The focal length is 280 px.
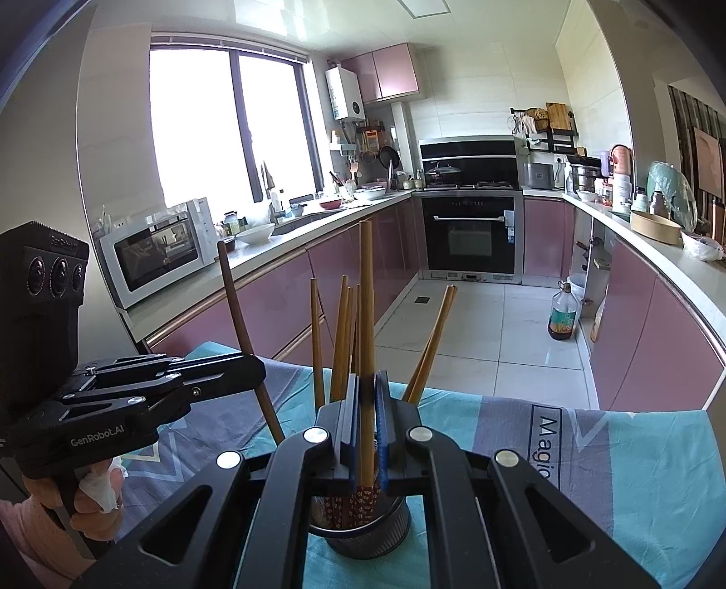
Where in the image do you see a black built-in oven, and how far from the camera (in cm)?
(472, 235), 199.3 cm

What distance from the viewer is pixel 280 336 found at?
996 mm

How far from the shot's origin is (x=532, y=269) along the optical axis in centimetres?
187.3

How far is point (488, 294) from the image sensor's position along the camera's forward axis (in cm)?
195.8

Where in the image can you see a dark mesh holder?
(363, 530)

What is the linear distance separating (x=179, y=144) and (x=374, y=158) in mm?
1734

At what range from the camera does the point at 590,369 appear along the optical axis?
101.7 cm

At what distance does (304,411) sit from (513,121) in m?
2.64

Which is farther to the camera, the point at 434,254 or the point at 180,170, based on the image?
the point at 434,254

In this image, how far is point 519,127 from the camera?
1.70 metres

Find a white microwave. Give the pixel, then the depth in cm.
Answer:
(158, 251), 68.6 cm

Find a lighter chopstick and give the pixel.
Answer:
(366,294)

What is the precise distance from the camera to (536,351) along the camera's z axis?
1.33 m

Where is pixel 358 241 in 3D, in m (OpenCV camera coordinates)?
(-0.031, -0.385, 1.443)

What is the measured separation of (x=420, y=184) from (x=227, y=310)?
2076 millimetres

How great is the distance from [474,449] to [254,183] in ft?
5.82

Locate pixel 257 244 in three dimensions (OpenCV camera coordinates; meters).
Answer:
(-0.428, -0.278, 1.040)

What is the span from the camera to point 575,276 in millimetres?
1391

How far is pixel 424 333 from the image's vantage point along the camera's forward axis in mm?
1695

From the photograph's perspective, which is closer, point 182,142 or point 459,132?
point 182,142

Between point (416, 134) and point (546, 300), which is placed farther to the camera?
point (416, 134)
